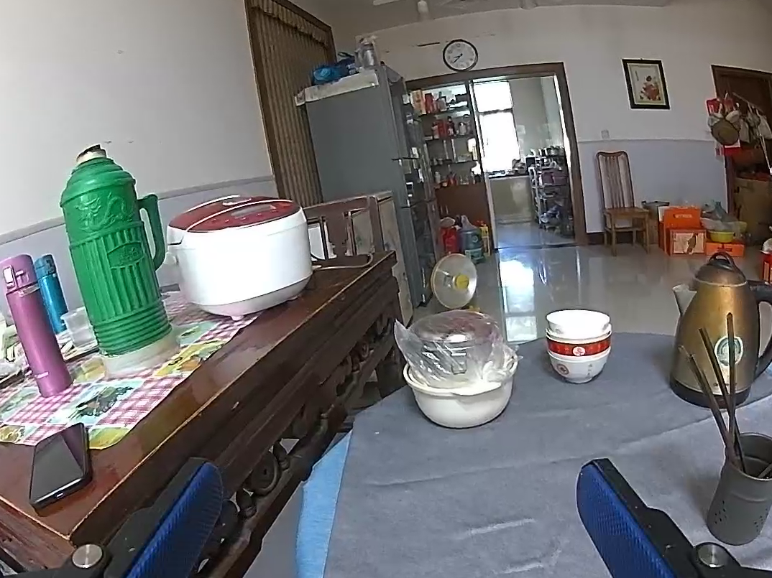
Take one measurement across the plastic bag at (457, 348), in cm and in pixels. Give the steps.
True span ≈ 15.9 cm
Opposite edges: (403, 354), (507, 344)
Span in the image = sqrt((507 - 403)^2 + (354 - 344)^2) = 104 px
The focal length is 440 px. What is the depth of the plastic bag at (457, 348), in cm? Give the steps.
Distance = focal length * true span / span in the image = 440 * 15.9 / 104 = 67.3 cm
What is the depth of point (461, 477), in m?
0.57
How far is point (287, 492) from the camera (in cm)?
58.3
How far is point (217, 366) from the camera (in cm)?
53.5
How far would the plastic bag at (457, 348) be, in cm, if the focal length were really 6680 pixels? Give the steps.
Distance = focal length * true span / span in the image = 6680 * 15.9 / 104 = 1021.3 cm
